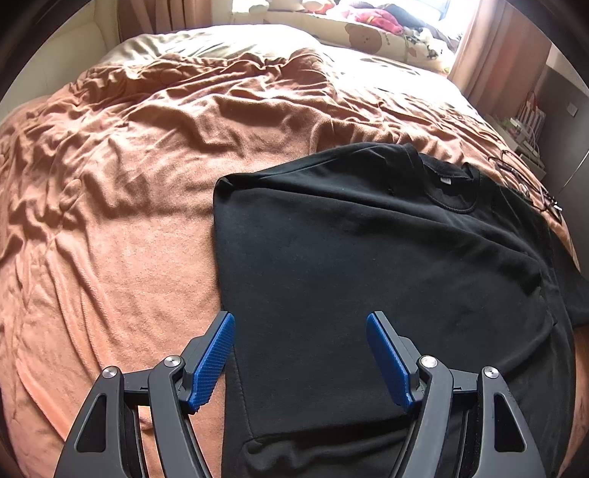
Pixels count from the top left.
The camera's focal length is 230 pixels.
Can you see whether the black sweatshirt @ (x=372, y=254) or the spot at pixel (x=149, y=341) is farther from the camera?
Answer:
black sweatshirt @ (x=372, y=254)
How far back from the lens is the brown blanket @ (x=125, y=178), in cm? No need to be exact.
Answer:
24
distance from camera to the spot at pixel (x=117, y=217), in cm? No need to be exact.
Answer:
22
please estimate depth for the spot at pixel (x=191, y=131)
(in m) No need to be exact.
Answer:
0.28
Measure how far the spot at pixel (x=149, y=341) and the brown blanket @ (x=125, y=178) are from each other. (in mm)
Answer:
205
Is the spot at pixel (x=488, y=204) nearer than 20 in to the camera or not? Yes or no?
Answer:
Yes.
